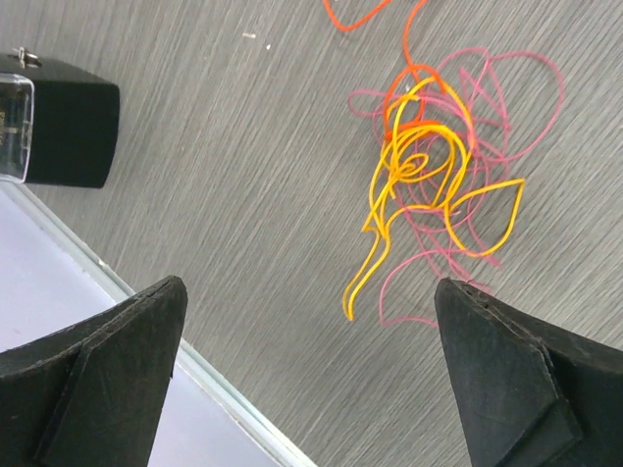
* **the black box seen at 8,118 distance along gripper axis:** 174 mm
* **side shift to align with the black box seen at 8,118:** left 221 mm
